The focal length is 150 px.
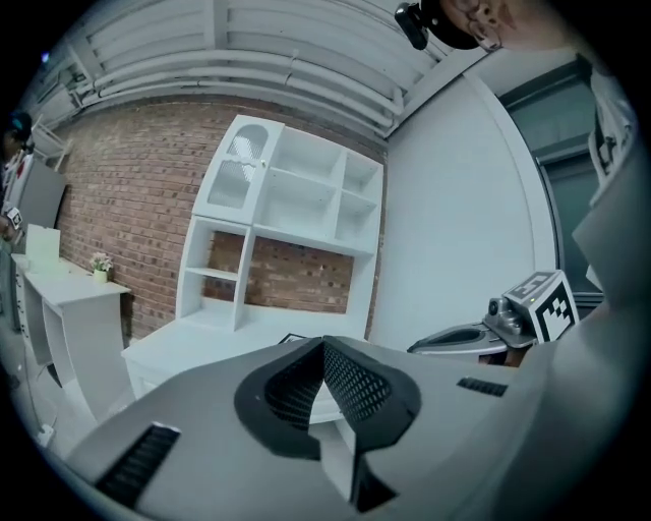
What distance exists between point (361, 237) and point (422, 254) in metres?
0.440

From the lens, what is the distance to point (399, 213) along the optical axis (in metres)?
1.201

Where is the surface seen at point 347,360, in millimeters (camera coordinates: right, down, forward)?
(13, 57, 77)

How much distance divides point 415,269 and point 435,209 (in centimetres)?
43.7

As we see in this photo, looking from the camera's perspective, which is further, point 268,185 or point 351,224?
point 351,224

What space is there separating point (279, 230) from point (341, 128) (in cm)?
131.8

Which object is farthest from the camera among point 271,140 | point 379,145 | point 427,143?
point 379,145

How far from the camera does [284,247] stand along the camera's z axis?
1.034 m

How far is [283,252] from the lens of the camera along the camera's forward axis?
3.378 ft

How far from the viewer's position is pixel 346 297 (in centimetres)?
118.9

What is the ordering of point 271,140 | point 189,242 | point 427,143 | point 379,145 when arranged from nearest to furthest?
point 189,242 → point 271,140 → point 427,143 → point 379,145

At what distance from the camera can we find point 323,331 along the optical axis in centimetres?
87.9

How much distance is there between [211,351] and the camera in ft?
1.393

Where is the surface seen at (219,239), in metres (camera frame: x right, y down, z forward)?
(-0.687, -0.132, 0.882)

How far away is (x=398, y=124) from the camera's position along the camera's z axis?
1.081m

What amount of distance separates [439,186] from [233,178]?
126.4 cm

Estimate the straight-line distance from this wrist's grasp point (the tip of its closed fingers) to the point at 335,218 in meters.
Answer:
0.776

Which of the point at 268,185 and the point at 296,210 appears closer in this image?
the point at 268,185

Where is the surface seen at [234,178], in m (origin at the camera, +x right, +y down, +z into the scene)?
(-0.449, -0.404, 0.648)

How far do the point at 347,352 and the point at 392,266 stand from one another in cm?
123.0

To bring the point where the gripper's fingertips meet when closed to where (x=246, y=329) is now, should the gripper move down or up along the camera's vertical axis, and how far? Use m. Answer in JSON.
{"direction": "down", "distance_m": 0.297}

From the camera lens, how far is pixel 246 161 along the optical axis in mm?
654

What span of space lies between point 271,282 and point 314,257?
1.152ft

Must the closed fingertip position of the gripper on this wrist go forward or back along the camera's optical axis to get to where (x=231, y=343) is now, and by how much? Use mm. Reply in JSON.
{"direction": "forward", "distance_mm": 413}

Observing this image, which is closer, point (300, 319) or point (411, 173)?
point (300, 319)

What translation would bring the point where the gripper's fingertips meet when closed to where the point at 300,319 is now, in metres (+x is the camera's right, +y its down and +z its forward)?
(-0.167, 0.332, 0.847)

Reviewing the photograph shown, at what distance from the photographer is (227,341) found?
0.529 meters
